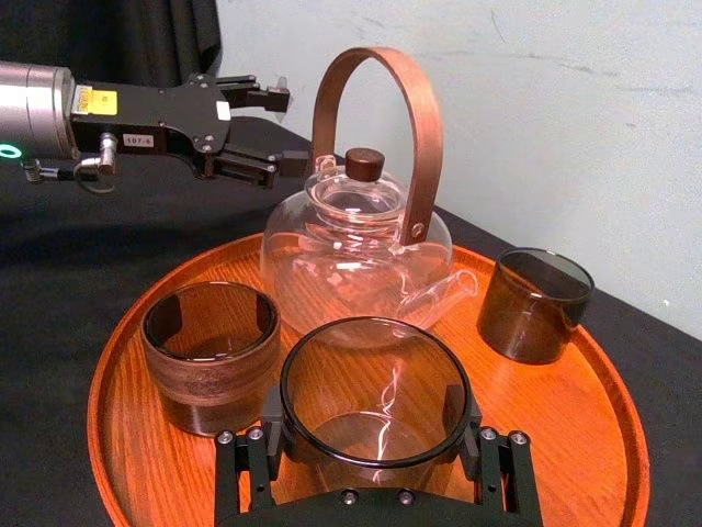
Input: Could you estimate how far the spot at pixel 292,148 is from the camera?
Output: 69.3 cm
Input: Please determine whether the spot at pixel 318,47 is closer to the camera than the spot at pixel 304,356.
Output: No
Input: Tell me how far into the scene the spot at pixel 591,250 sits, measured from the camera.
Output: 41.8 cm
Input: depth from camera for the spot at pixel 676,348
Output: 34.3 cm
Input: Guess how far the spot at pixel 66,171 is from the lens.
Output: 31.5 cm
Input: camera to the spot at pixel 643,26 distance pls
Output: 33.7 cm
